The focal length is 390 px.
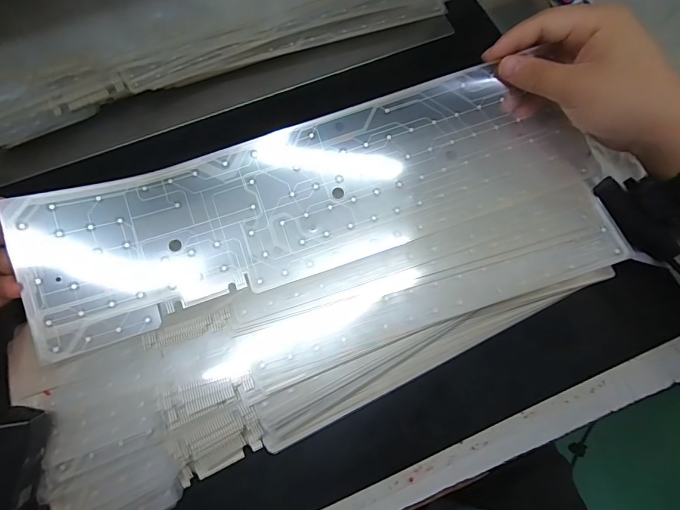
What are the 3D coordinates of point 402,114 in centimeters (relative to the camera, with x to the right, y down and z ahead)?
(4.9, -10.9, 29.6)

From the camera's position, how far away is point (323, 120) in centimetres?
29.3

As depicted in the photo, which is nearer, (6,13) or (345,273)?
(345,273)

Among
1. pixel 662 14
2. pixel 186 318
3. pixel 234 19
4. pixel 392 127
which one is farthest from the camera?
pixel 662 14

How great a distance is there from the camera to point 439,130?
30.0 centimetres

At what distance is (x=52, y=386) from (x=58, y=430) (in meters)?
0.028

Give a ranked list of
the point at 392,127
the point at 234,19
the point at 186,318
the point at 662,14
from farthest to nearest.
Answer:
1. the point at 662,14
2. the point at 234,19
3. the point at 392,127
4. the point at 186,318

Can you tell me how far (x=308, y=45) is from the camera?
1.127ft

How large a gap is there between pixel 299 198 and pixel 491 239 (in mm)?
147

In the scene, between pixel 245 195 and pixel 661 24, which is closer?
pixel 245 195

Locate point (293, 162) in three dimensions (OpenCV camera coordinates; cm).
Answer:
(-3.6, -7.1, 29.2)

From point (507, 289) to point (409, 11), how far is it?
26.5 cm

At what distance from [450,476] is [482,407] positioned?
5.1cm

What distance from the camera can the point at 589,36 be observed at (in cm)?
25.5

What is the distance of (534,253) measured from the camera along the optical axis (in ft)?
0.939

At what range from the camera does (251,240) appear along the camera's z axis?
0.282m

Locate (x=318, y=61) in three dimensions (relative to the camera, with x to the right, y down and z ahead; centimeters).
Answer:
(-2.1, -18.4, 36.4)

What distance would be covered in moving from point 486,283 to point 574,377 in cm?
9.9

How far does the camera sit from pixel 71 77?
1.027ft

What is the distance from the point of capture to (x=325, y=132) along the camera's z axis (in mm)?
294

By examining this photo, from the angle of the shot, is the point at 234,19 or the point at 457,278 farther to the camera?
the point at 234,19

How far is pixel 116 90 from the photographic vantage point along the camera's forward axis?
0.316m

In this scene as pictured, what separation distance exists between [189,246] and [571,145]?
309 mm
